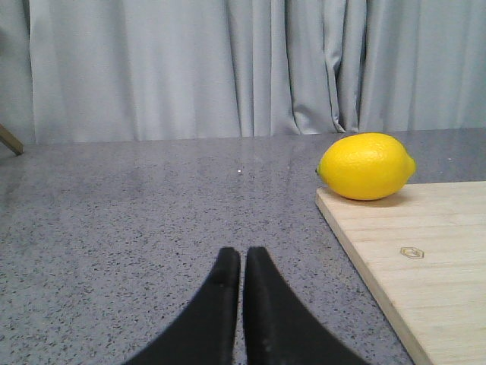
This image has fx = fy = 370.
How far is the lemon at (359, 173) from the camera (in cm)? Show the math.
Actual size ~ 7.4 cm
Opposite edges: (339, 194), (395, 138)
Size in pixels = sqrt((395 - 339)**2 + (194 - 138)**2) = 79 px
Distance = focal length * actual size / size in pixels = 370 * 7.4 / 79 = 34.7 cm
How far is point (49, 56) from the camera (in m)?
0.633
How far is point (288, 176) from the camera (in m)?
0.503
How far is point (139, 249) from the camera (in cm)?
33.5
